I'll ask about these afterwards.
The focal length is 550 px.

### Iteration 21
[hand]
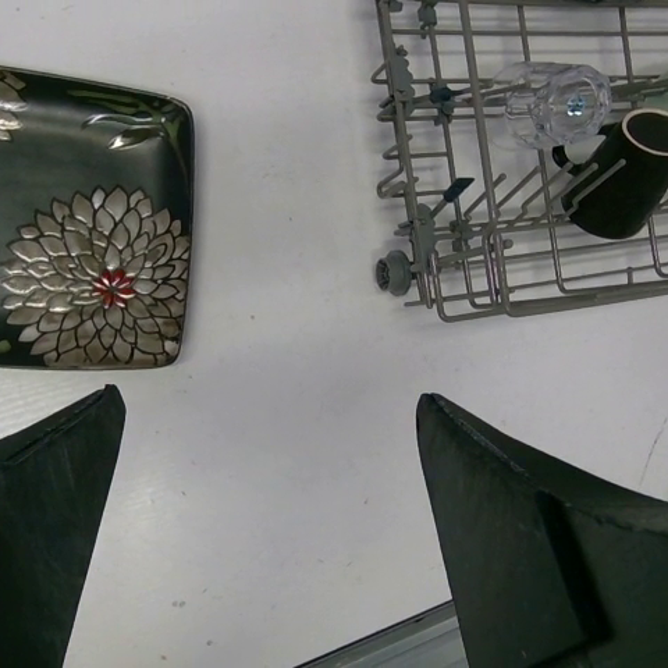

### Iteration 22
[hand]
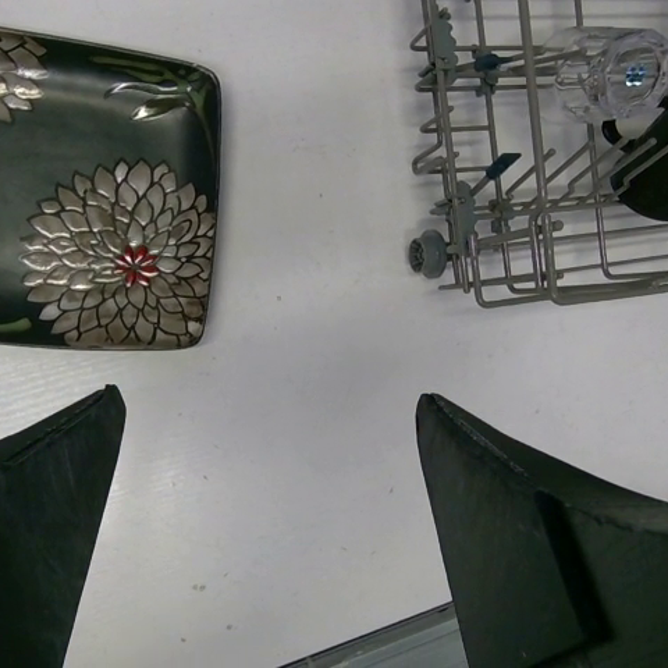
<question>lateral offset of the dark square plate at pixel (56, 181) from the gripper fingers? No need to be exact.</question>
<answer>The sideways correction needed to align the end effector with the dark square plate at pixel (56, 181) is 6 inches left.</answer>
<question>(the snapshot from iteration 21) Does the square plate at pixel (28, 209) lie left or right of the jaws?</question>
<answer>Relative to the end effector, the square plate at pixel (28, 209) falls on the left.</answer>
